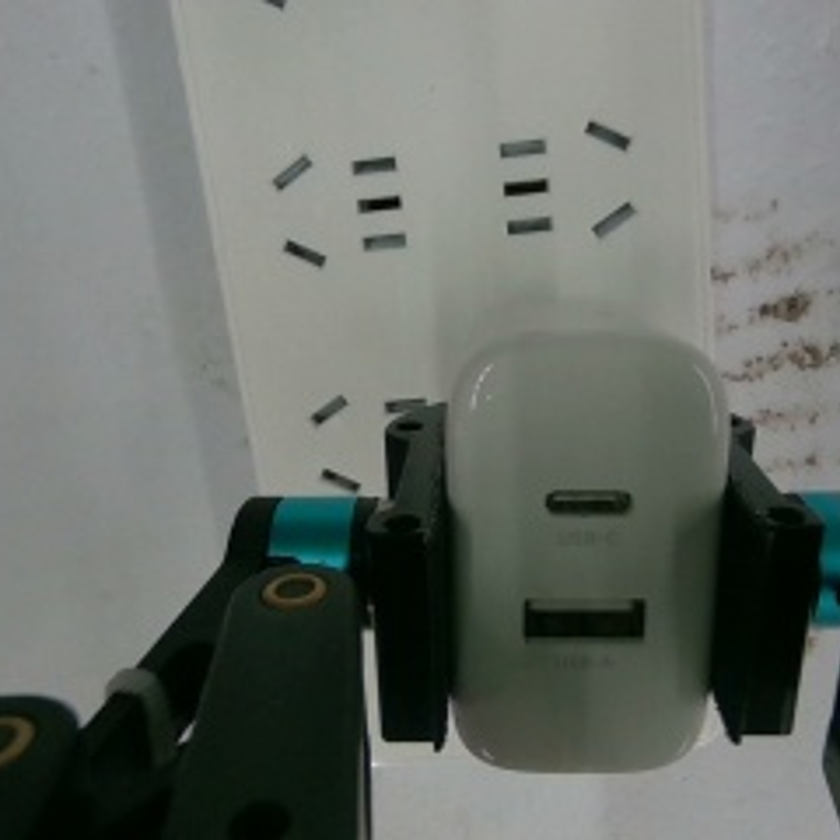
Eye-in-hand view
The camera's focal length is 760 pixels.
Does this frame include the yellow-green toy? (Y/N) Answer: N
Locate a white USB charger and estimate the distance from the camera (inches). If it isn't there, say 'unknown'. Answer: column 582, row 547, 3.4 in
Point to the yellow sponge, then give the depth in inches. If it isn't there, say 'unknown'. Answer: unknown
